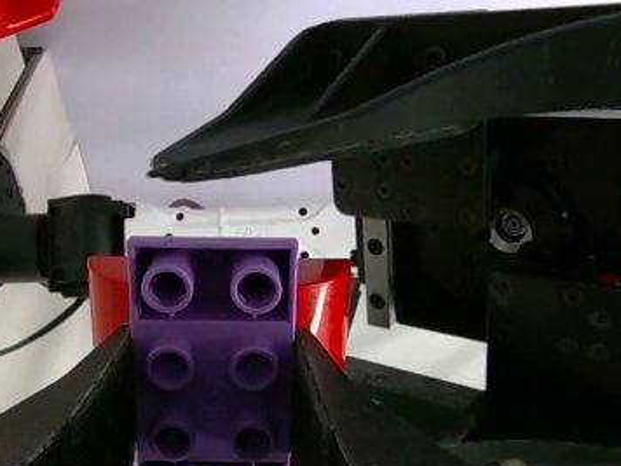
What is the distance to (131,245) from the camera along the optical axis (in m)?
0.12

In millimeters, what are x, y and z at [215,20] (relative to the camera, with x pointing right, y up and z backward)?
(-107, 237, -761)

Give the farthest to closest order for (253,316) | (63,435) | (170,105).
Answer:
(170,105) > (253,316) > (63,435)

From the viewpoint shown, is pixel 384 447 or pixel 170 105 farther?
pixel 170 105

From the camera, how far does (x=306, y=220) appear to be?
556mm

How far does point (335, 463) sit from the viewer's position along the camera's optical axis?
0.08 metres

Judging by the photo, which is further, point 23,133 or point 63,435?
point 23,133

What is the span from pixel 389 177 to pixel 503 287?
4.6cm

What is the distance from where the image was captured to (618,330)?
18.8 cm

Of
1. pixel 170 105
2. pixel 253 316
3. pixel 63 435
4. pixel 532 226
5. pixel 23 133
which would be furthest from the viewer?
pixel 170 105

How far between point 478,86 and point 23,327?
2.128 ft

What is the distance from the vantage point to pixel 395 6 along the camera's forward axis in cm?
76.2

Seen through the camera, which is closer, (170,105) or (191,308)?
(191,308)

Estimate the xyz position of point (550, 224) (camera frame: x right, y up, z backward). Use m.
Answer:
(0.067, 0.002, -0.199)

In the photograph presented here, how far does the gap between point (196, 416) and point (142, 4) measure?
0.69m

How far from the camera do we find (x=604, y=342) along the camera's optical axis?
0.19m

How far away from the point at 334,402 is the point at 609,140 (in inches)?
4.81

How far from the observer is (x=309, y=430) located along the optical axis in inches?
3.55

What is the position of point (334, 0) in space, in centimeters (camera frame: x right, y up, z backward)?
(2.4, 25.1, -75.4)

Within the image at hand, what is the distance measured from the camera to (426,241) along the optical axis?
228 millimetres

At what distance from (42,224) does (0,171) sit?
0.329 ft

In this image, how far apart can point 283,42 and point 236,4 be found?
0.07 meters

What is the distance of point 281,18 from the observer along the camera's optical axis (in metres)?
0.76
